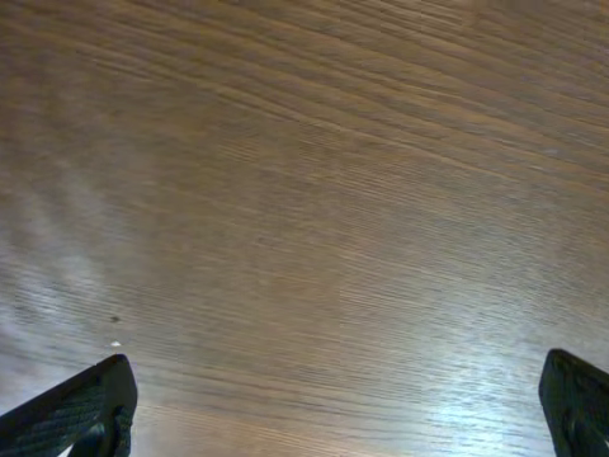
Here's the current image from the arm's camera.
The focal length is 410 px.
The estimated depth of the pale sheen at (491, 400) from the camera is twenty-two centimetres.
The spot at (14, 22) and the spot at (123, 306) differ in depth, and the closer of them is the spot at (14, 22).
The range from the camera to the spot at (171, 83) is eighteen centimetres.
distance from the spot at (550, 37) to the pale sheen at (491, 400) is roughly eighteen centimetres
Comparing how far the spot at (550, 37) and the spot at (582, 408) are from the camera, the nearer is the spot at (582, 408).
